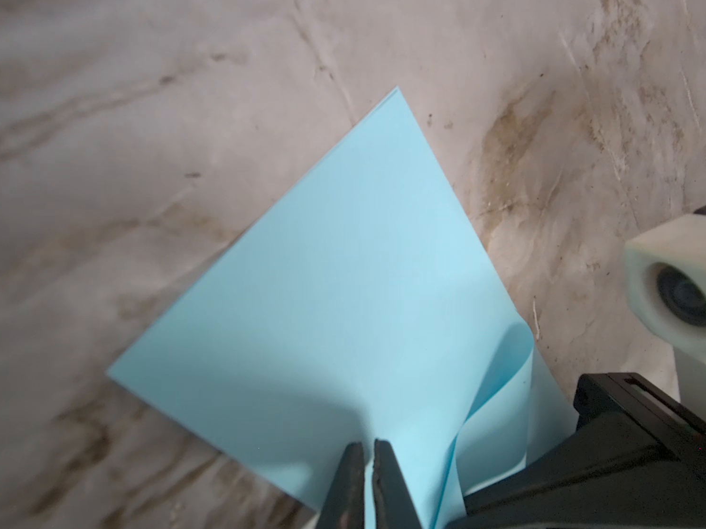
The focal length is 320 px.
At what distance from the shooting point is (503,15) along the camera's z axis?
0.12 metres

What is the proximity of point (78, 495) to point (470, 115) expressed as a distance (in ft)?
0.47

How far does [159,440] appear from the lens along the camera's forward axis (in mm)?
69

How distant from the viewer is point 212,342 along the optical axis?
74 millimetres

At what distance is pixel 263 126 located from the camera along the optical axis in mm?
79

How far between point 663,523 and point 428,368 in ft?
0.25

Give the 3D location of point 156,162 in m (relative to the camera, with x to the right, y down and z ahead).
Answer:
(-0.040, -0.019, 0.068)

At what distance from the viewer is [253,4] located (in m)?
0.08

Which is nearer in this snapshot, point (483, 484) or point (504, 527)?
point (504, 527)

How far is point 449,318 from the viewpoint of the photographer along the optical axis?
4.44 inches

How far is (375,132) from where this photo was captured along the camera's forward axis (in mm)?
94

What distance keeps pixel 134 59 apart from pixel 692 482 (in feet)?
0.59

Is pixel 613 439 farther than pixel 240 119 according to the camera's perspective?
Yes

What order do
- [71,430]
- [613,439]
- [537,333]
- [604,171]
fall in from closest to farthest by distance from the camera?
[71,430], [613,439], [537,333], [604,171]

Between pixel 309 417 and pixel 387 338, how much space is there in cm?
3.1

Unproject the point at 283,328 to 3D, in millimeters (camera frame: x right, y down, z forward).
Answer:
(-18, 15, 82)

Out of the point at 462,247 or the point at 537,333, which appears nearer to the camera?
the point at 462,247

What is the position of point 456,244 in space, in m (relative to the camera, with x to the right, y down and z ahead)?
(0.037, -0.006, 0.113)

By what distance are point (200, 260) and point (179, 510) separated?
5.3cm

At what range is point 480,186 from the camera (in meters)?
0.12

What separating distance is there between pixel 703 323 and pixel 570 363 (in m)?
0.09

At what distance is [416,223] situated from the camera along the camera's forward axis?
103 mm

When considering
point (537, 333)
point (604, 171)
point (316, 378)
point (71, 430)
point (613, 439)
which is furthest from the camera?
point (604, 171)
